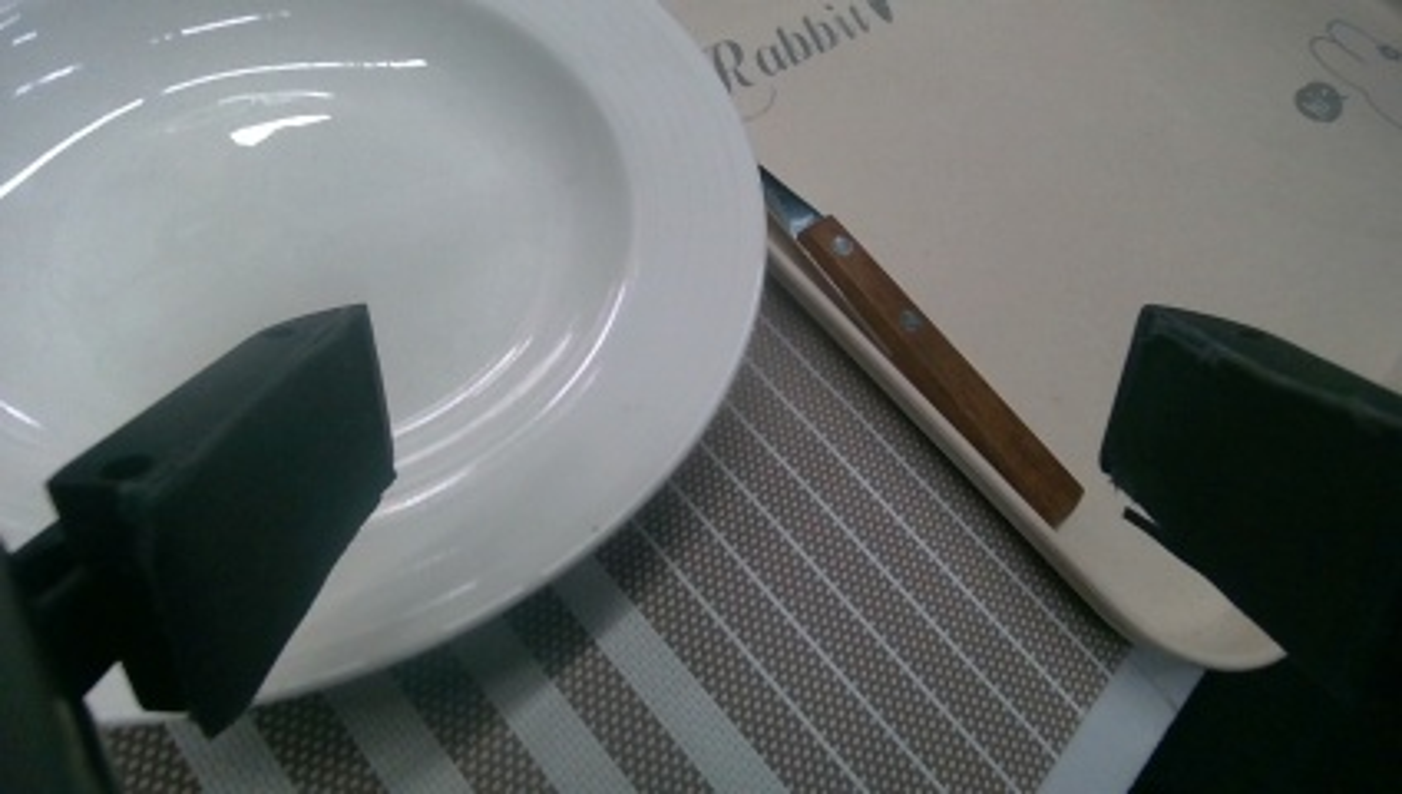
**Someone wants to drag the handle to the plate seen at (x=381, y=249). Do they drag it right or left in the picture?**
left

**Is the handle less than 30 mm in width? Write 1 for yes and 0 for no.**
1

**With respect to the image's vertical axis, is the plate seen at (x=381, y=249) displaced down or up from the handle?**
up

